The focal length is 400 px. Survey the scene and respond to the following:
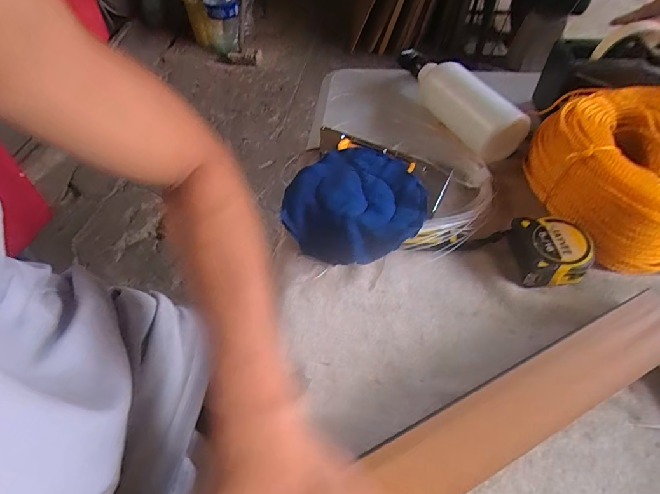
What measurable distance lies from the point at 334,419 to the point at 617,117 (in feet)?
1.455

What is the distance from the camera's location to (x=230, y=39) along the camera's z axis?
2.435 metres

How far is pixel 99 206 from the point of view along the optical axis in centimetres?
160.1

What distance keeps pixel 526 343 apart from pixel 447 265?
0.337 feet

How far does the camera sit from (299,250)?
41.7 cm

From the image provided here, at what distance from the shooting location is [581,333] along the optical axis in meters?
0.327

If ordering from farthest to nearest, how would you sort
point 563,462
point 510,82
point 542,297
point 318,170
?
point 510,82 > point 318,170 > point 542,297 > point 563,462

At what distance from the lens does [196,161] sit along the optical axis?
293 millimetres

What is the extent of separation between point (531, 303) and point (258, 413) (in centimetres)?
27.5

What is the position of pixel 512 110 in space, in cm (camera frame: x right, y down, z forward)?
(21.2, -15.9, 46.1)

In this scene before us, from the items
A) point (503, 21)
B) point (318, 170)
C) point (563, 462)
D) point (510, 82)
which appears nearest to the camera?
point (563, 462)

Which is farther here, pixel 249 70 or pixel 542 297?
pixel 249 70

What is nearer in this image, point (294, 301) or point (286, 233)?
point (294, 301)

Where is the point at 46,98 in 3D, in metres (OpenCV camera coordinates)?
(-0.133, -0.070, 0.187)

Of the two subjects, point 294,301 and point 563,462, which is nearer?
point 563,462

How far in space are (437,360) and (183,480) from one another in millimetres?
227

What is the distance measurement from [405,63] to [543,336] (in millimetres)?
445

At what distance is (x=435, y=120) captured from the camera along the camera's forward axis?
1.787ft

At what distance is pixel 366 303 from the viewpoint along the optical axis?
38.1cm

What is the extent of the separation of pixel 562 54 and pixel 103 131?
1.762 ft

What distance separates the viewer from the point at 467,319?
37.3cm

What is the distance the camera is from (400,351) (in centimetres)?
35.2

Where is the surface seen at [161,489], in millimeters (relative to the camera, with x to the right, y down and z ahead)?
(-131, 188, 307)
